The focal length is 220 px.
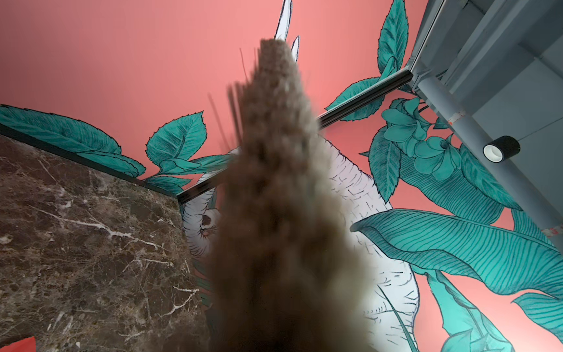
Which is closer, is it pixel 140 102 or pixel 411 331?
pixel 140 102

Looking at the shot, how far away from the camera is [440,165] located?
0.724m

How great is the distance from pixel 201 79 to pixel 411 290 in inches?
29.85

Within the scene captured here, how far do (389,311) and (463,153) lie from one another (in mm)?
517

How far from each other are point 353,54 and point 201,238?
2.477ft

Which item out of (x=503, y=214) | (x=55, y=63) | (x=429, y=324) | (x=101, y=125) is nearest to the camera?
(x=55, y=63)

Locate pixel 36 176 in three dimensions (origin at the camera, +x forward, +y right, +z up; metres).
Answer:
(0.364, -0.427, -0.001)

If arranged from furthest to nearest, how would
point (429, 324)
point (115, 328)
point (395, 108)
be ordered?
point (395, 108) → point (429, 324) → point (115, 328)

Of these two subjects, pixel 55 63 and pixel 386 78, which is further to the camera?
pixel 386 78

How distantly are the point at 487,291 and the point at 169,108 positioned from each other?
36.40 inches

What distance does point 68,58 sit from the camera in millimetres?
345

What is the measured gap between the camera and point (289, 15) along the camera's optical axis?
468mm

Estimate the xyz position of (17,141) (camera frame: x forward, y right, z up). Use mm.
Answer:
(358, -455, 55)

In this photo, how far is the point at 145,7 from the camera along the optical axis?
0.347 meters

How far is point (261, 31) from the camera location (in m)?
0.472

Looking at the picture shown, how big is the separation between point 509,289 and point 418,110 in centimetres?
54.7

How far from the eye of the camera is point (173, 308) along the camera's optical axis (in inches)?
20.95

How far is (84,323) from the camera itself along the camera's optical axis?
0.341m

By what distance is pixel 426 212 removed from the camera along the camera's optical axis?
68.7 cm

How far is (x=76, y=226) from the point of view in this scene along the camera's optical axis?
1.289ft

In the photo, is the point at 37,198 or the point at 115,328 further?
the point at 115,328

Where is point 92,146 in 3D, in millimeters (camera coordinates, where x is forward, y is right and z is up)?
(491, -438, 64)

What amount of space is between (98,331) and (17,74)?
1.339 ft
